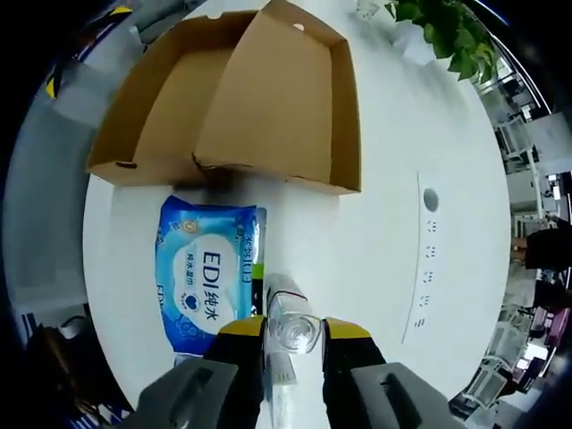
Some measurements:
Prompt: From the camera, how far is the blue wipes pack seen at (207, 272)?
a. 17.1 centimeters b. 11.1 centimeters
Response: a

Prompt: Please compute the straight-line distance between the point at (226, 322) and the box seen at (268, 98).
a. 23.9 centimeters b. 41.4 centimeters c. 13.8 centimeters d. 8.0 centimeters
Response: a

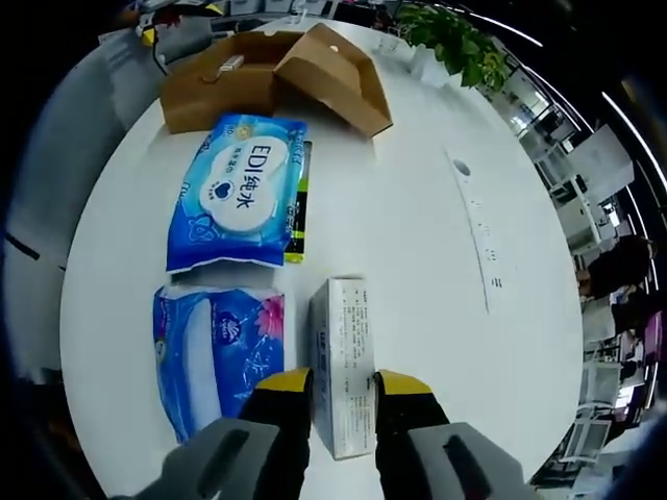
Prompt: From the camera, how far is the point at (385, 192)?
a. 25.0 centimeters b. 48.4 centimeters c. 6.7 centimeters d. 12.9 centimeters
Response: a

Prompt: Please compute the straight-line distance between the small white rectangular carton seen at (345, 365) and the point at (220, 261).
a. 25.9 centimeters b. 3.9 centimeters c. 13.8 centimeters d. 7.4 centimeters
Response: c

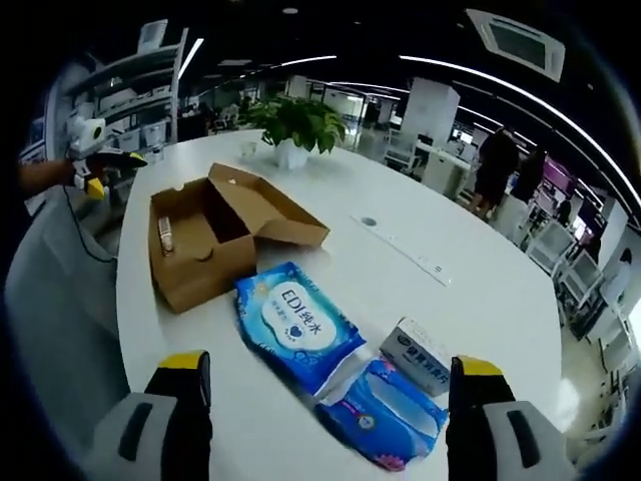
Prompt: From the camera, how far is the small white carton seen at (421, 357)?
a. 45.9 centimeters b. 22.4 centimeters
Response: b

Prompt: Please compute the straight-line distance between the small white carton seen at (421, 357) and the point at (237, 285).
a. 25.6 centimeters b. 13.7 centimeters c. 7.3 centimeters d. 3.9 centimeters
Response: a

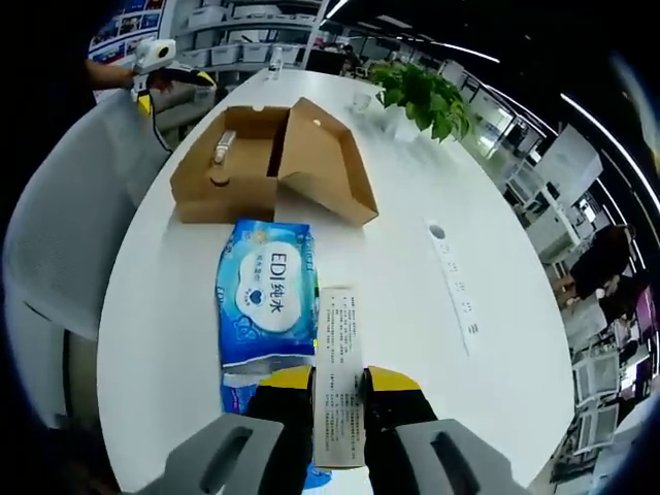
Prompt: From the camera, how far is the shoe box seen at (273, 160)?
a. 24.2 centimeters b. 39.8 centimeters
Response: b

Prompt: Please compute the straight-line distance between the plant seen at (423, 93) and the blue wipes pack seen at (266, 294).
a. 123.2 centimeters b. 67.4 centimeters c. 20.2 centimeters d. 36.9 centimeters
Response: b

